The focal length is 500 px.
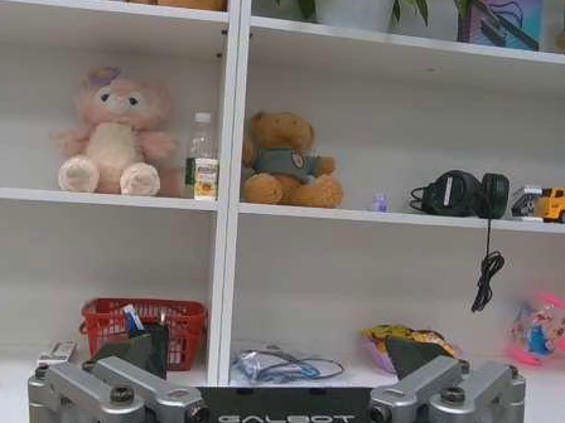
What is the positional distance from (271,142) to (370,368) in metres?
0.543

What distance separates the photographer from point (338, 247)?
1.196 metres

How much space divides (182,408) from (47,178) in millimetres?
1077

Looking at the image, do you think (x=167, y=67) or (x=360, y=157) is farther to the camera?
(x=360, y=157)

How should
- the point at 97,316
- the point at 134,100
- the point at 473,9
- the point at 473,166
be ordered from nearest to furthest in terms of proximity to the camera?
the point at 97,316, the point at 134,100, the point at 473,9, the point at 473,166

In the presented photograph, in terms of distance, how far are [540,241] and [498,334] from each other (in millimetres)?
259

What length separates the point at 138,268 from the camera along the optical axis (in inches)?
43.34

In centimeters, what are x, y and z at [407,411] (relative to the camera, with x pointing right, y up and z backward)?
(3.1, -4.9, -12.1)

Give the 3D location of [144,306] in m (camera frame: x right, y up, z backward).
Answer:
(-0.313, -0.216, -1.091)

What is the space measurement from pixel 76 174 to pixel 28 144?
0.281 metres

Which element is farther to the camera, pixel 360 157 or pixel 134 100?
pixel 360 157

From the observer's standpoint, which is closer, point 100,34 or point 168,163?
point 100,34

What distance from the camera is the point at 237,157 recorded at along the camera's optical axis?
2.988 ft

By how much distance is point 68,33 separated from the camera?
97.4cm

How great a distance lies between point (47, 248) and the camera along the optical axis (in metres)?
1.059

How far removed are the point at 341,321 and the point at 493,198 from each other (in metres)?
0.441

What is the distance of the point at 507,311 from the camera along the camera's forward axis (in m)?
1.286

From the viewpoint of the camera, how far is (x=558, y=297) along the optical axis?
1312mm

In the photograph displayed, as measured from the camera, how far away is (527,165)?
1299 millimetres

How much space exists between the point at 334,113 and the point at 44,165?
0.674m

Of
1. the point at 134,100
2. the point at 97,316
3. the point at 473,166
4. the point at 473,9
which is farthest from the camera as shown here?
the point at 473,166

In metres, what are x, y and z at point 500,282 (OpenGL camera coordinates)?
(0.546, -0.181, -1.279)

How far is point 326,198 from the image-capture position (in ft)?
3.219
